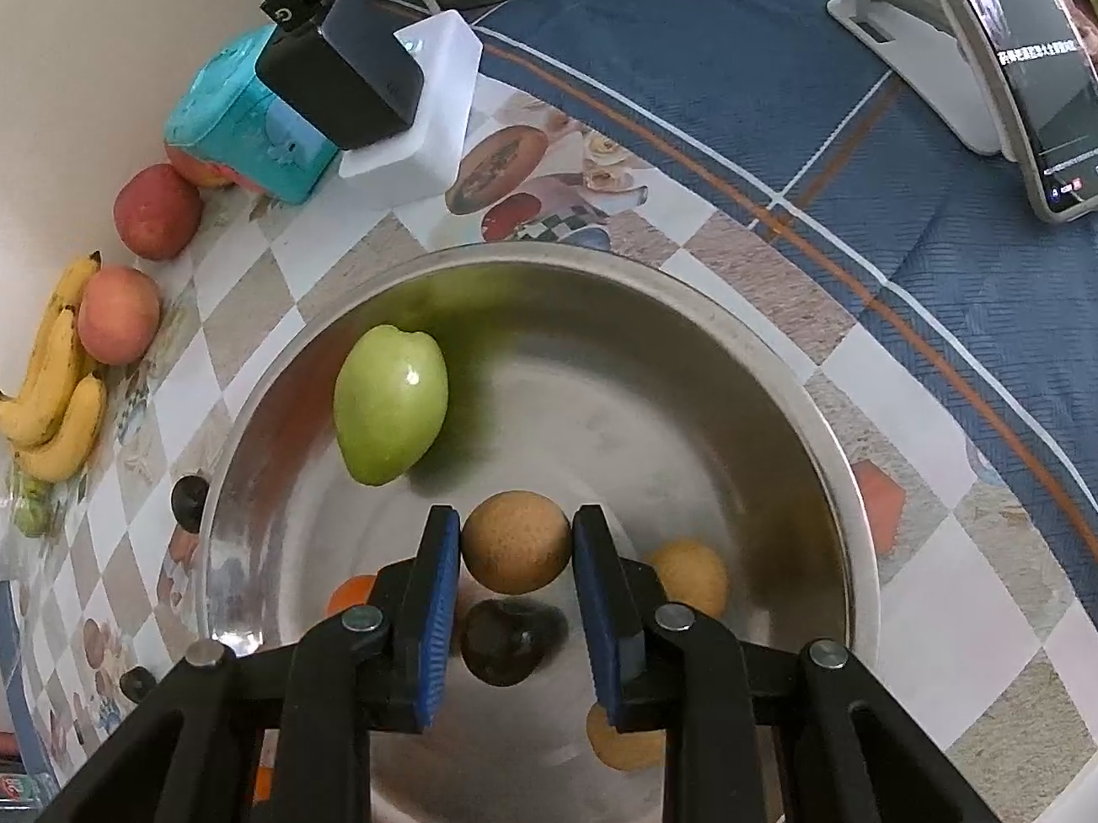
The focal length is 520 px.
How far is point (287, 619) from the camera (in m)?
0.189
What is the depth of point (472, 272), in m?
0.162
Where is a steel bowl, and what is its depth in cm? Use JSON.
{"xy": [603, 382], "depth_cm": 16.0}
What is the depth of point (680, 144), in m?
0.176
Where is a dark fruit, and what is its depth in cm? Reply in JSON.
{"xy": [510, 636], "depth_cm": 13.5}
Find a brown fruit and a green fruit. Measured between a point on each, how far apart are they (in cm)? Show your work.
Brown fruit: at (514, 537), depth: about 11.1 cm
Green fruit: at (393, 374), depth: about 15.9 cm
Difference across the image: about 5.3 cm
Depth difference = 15.9 - 11.1 = 4.8 cm
Distance = sqrt(difference across the image^2 + depth difference^2) = sqrt(5.3^2 + 4.8^2) = 7.2 cm
